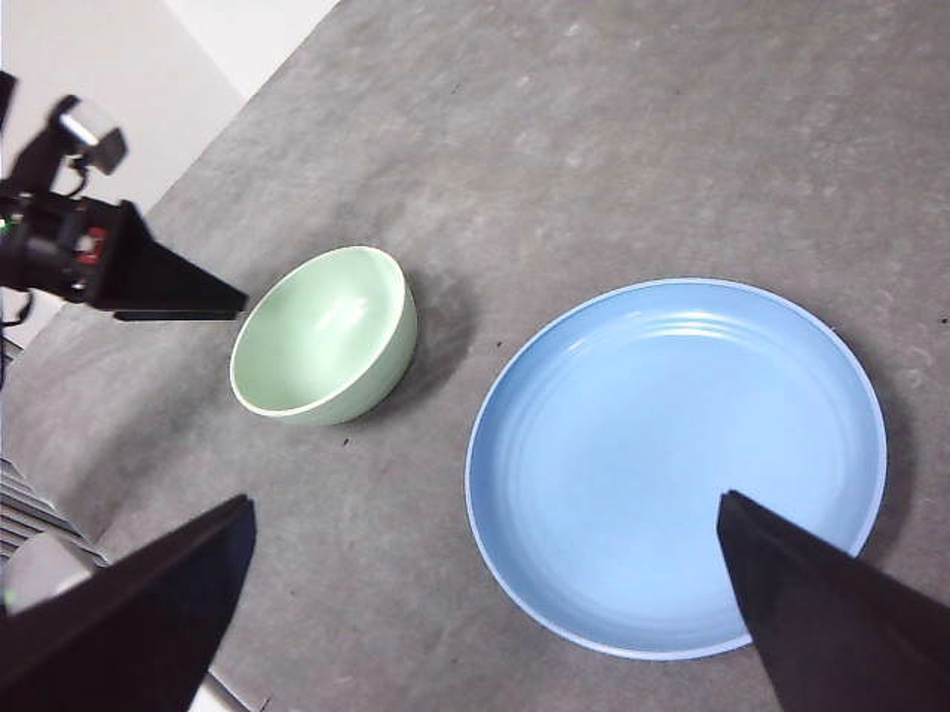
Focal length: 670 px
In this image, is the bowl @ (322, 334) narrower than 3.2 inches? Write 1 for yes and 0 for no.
0

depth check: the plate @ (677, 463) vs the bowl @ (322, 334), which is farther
the bowl

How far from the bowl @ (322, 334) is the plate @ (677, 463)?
0.288 metres

